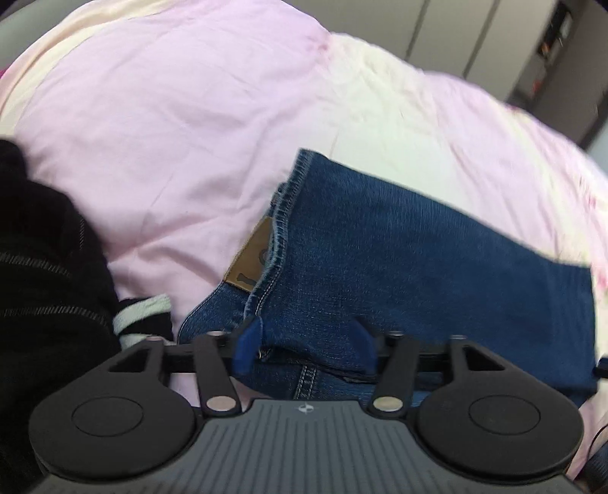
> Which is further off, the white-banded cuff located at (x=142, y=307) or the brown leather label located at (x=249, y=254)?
The brown leather label.
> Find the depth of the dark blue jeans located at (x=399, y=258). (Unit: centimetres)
22.3 cm.
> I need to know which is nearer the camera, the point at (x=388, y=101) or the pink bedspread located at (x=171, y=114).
The pink bedspread located at (x=171, y=114).
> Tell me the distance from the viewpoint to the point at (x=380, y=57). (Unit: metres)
0.533 m.
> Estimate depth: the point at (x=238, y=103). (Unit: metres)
0.296 m.
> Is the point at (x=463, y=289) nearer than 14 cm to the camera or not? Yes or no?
No.
